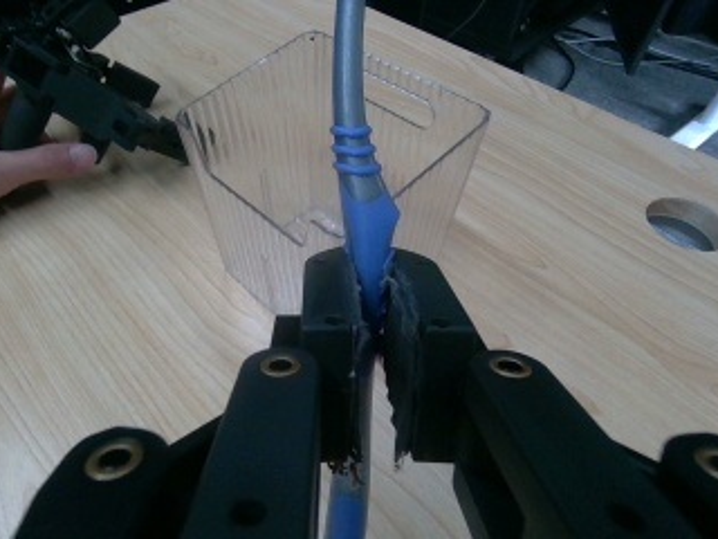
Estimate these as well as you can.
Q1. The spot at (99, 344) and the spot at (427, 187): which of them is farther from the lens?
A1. the spot at (99, 344)

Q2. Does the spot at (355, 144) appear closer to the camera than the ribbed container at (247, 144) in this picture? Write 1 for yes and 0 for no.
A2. 1

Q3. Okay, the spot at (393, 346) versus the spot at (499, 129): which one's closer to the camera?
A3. the spot at (393, 346)

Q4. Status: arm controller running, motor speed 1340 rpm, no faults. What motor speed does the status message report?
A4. The reported motor speed is 1340 rpm.

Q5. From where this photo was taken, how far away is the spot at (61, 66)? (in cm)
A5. 26.9 cm

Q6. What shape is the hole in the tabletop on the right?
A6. Round.

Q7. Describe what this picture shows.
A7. A black gripper holds a blue and grey object upright in front of a clear ribbed bin on a light wooden table, with a hand and another black device at the left.

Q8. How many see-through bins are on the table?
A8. There is one see-through bin on the table.

